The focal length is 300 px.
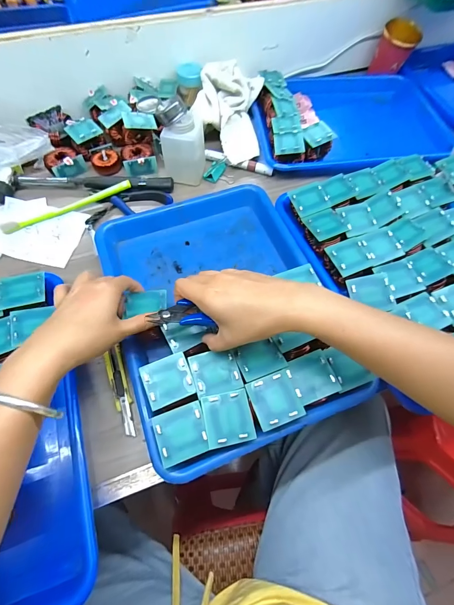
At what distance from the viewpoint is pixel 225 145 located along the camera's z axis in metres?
0.501

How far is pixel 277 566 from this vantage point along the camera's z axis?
0.390 metres

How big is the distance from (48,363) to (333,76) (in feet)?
2.577

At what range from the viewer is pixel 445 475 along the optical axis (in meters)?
0.567

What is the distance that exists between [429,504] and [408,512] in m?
0.233

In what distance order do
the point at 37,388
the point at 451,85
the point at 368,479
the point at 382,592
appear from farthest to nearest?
the point at 451,85
the point at 368,479
the point at 382,592
the point at 37,388

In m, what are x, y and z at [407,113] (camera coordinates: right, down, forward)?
(0.365, -0.380, 0.608)

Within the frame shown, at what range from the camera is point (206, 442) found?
0.903 feet

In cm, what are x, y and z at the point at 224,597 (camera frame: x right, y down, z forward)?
(-0.4, 34.9, 35.6)

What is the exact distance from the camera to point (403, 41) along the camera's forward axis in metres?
0.600

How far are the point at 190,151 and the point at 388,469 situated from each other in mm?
550

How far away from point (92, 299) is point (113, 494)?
19.3 centimetres

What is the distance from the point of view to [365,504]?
0.403 m

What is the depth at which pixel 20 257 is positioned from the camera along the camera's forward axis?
0.421 metres

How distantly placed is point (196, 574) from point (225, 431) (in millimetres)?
322

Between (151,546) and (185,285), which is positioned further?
(151,546)

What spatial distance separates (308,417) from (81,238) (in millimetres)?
386

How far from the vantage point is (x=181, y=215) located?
447 mm

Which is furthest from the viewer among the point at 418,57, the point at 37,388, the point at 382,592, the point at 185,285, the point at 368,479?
the point at 418,57

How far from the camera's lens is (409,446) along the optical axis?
0.608 m

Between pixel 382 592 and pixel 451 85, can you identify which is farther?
pixel 451 85

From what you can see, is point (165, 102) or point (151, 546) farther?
point (151, 546)

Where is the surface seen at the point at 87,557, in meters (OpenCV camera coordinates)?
(-0.116, 0.212, 0.251)
